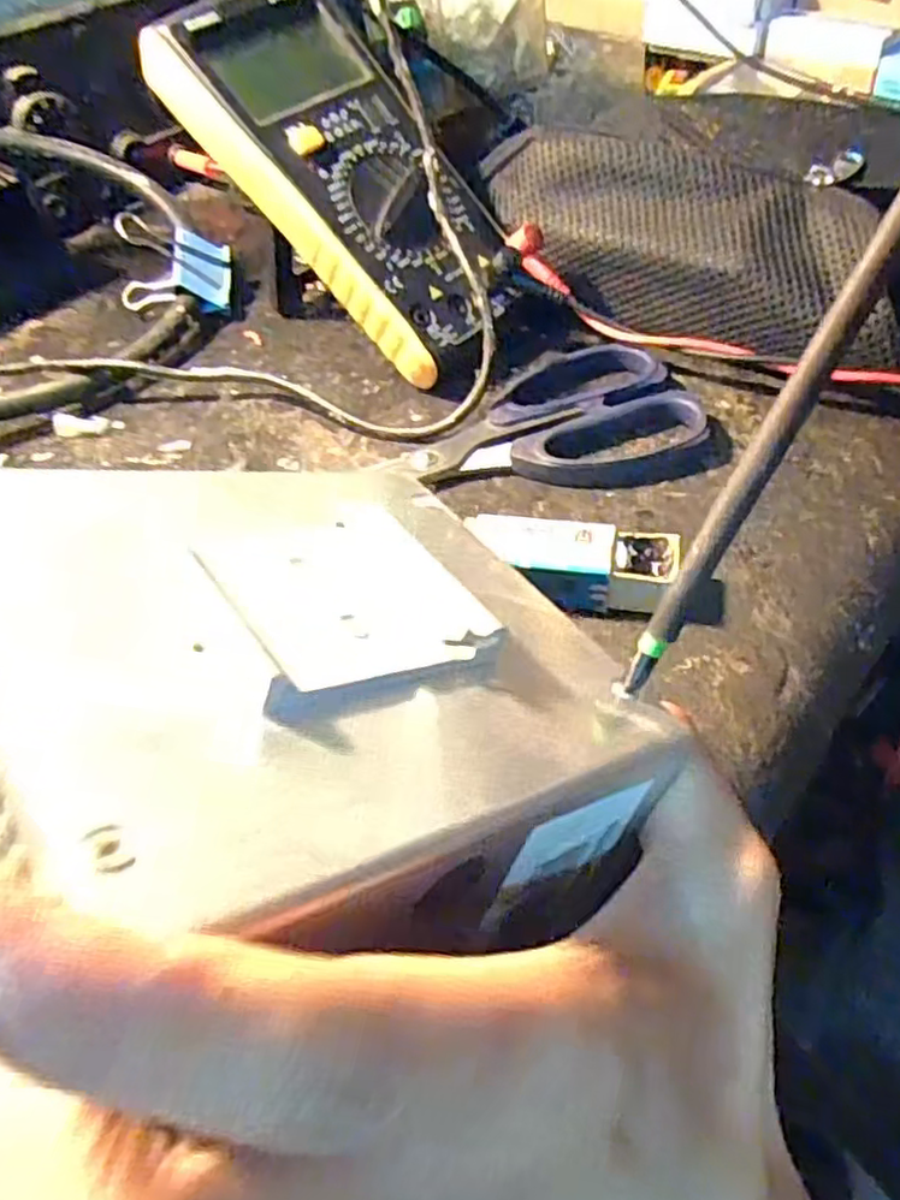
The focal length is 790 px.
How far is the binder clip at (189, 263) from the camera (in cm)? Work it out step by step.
Endpoints: (122, 291), (233, 291)
Physical span ~ 5.5 cm
Span in the image = 233 - 122 = 111 px
Distance from the camera = focal length * physical span / span in the image = 790 * 5.5 / 111 = 39.1 cm
